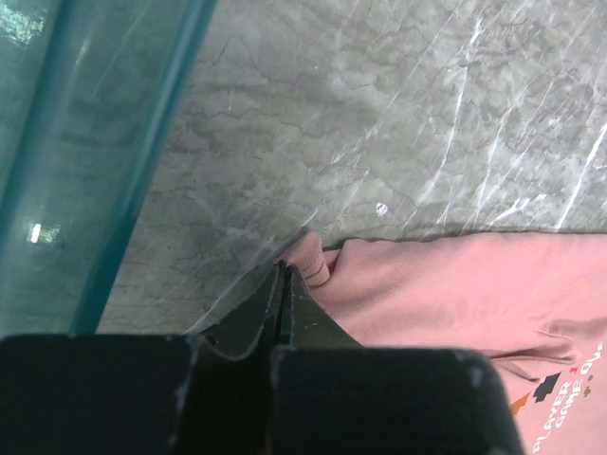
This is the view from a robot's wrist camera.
How far is the surface at (x=300, y=421) from me, looking through this camera? A rough figure will do. Answer in a sentence.
Answer: The depth is 0.03 m.
From this vantage point, how far off is the surface at (x=420, y=142)? A rough figure will do. Answer in a sentence.
Answer: The depth is 0.17 m.
Is the camera more than 0.3 m away from the surface at (x=438, y=198)?
Answer: no
Find out if the surface at (x=163, y=40) is farther than 0.3 m from the camera
Answer: no
Work out whether the surface at (x=581, y=400) or the surface at (x=348, y=55) is the more distant one. Answer in a sentence.
Answer: I think the surface at (x=581, y=400).
Give me the direct distance from the surface at (x=163, y=40) to the surface at (x=348, y=55). A rough figure will do. Answer in a sentence.
Answer: That's roughly 0.07 m.
How far does the surface at (x=76, y=90) lie from the point of view of this shot? A rough figure will do. Tell me briefly.
Answer: About 0.11 m.
Calculate the distance from the surface at (x=420, y=142) to the surface at (x=581, y=400). A rough figure will do. Tell me briefly.
Answer: Estimated: 0.35 m.
